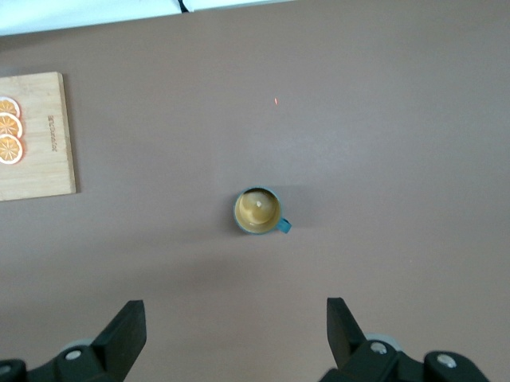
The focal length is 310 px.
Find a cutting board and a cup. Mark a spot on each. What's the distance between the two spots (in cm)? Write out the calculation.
Cutting board: at (43, 173), depth ≈ 59.7 cm
Cup: at (257, 206), depth ≈ 60.2 cm
Gap in the image plane ≈ 42.4 cm
Depth gap = 60.2 − 59.7 = 0.5 cm
Straight-line distance = √(gap in the image plane² + depth gap²) = √(42.4² + 0.5²) = 42.4 cm
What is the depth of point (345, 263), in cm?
60.7
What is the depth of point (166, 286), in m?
0.61
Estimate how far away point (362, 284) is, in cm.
60.7
